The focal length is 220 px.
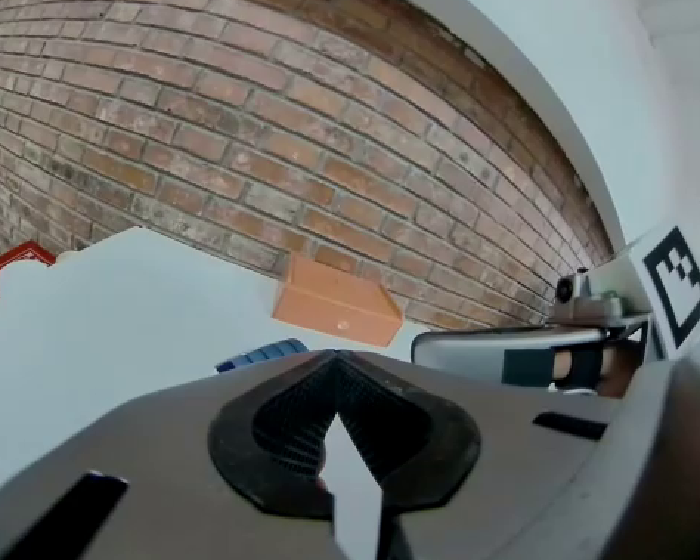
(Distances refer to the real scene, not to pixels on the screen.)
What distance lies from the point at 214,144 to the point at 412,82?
1.408ft

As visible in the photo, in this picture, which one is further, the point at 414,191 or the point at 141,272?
the point at 414,191

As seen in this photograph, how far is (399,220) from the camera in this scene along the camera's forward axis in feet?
1.596

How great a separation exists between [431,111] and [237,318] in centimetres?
55.9

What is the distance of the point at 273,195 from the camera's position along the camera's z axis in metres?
0.403

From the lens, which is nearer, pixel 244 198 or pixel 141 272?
pixel 141 272

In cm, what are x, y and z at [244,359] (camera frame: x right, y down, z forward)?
(-9.8, 7.8, 19.6)

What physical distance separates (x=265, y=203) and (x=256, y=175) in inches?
2.32

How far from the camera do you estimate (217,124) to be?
0.313 meters

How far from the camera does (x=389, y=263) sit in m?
0.530

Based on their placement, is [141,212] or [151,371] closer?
[151,371]

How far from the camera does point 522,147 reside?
1.539 ft

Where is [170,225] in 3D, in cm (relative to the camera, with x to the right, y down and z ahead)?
(-37.9, -10.5, 37.5)

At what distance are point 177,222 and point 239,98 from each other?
0.932 ft

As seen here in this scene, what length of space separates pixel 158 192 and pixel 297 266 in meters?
0.335

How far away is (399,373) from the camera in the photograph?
0.087 m

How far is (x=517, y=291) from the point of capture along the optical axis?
0.703 m

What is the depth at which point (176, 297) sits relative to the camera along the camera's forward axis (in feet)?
0.926

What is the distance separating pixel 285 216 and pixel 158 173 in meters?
0.286

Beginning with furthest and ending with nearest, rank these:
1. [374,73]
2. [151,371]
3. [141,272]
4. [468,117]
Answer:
[468,117]
[374,73]
[141,272]
[151,371]

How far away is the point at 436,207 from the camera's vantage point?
492mm

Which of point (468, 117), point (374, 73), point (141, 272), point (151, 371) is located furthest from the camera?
point (468, 117)

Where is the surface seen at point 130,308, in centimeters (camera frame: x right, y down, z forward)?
(-28.3, 4.8, 21.6)
